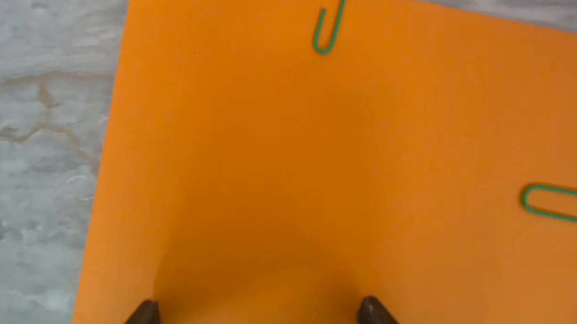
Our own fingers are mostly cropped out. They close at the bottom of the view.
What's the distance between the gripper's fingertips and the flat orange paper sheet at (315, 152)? The fingertips are 4.9 centimetres from the flat orange paper sheet.
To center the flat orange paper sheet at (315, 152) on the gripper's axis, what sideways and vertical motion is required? Aligning the claw with the flat orange paper sheet at (315, 152) in the gripper's frame takes 1.5 centimetres right and 4.4 centimetres up.
